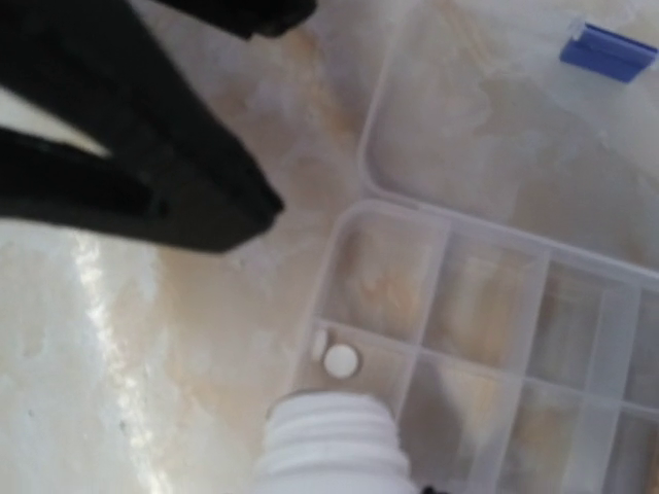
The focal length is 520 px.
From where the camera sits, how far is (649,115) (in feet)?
0.489

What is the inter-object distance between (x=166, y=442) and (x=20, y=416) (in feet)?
0.146

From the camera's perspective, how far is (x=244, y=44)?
6.21 inches

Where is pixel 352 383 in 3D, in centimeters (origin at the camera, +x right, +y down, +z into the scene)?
(0.7, 3.5, 13.3)

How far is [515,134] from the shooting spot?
148 mm

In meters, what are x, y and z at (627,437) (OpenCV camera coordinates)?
(0.083, 0.052, 0.127)

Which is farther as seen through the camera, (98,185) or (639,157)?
(639,157)

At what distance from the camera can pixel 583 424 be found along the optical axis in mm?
128

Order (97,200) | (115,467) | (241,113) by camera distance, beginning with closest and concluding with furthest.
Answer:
1. (97,200)
2. (115,467)
3. (241,113)

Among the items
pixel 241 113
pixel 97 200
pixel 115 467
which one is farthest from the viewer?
pixel 241 113

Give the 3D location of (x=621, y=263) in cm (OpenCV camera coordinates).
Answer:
(8.5, 0.5, 13.8)

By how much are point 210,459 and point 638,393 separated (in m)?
0.117

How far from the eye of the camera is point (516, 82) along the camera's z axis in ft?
0.500

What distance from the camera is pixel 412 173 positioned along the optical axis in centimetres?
14.6

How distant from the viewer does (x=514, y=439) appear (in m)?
0.128

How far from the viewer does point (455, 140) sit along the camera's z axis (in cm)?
14.8

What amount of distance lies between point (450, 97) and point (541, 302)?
0.214 feet

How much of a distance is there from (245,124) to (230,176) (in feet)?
0.294

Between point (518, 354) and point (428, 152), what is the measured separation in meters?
0.061

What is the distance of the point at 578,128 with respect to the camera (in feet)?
0.486

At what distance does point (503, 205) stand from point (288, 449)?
0.302ft

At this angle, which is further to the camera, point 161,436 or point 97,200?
point 161,436
